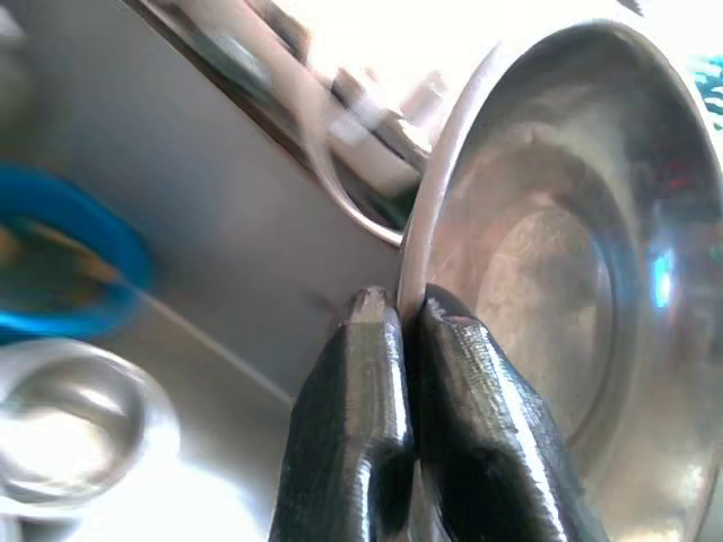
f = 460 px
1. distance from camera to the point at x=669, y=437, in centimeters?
17.7 cm.
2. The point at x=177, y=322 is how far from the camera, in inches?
18.0 in.
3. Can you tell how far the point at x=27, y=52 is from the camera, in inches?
14.2 in.
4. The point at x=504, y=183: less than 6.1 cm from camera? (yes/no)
No.
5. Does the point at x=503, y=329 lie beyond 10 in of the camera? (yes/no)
No.
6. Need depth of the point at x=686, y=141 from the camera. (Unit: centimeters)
16.5 cm.
